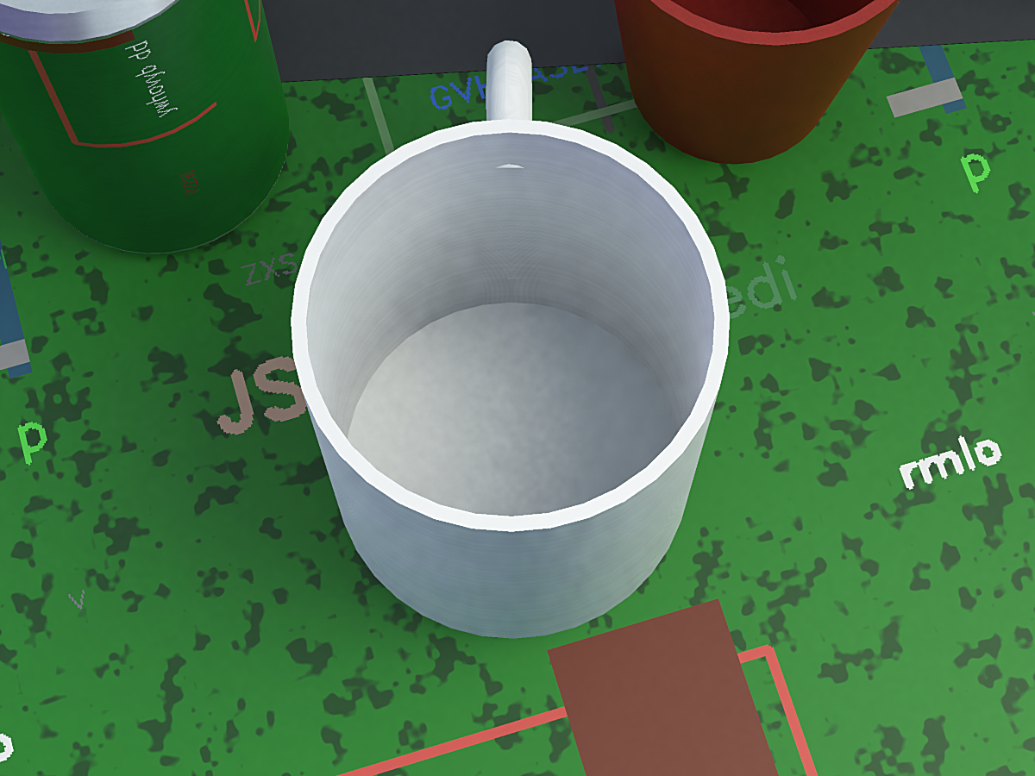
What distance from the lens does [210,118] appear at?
18.66 inches

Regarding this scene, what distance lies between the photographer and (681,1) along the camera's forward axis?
551 millimetres

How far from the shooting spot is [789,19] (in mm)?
549

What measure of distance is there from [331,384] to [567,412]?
7.0 centimetres

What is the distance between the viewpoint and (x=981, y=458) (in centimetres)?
51.6

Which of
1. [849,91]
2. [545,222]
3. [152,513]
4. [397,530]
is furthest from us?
[849,91]

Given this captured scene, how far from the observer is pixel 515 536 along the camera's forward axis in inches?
16.08

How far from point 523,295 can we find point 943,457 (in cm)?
11.0

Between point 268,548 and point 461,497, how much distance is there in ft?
0.158

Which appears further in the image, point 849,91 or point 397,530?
point 849,91

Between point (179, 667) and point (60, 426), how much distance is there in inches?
2.69

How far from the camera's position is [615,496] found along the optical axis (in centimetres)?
40.7

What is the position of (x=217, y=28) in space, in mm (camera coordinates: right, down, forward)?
(-64, -76, 447)

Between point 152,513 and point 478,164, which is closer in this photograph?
point 478,164

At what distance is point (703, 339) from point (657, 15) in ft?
0.247

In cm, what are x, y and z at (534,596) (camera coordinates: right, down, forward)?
(0.4, 4.6, 46.0)

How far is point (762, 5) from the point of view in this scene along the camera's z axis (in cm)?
55.0

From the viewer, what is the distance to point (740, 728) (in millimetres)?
496

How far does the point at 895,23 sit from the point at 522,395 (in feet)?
0.469

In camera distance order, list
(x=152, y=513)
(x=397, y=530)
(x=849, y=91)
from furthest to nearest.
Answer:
(x=849, y=91) > (x=152, y=513) > (x=397, y=530)

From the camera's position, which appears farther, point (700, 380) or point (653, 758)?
point (653, 758)

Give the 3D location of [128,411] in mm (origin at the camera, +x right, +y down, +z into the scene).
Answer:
(-96, 6, 520)

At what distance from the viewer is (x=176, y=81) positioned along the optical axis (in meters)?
0.450
